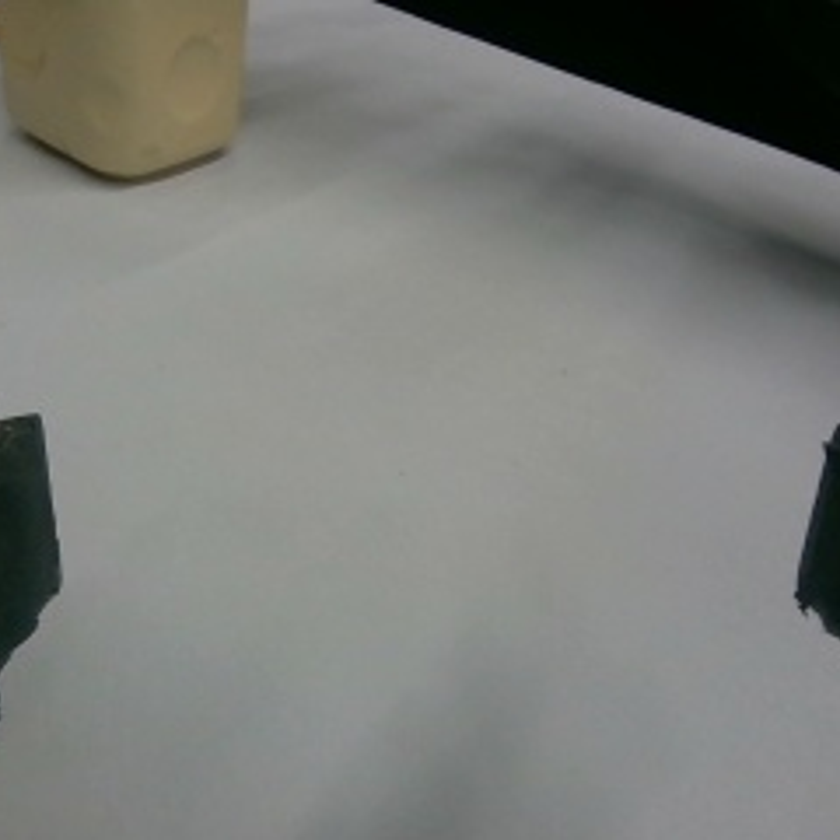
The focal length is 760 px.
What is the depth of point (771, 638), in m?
0.203
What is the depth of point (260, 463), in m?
0.217
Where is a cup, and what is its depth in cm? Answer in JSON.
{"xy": [124, 78], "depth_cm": 28.9}
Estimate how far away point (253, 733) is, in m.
0.160
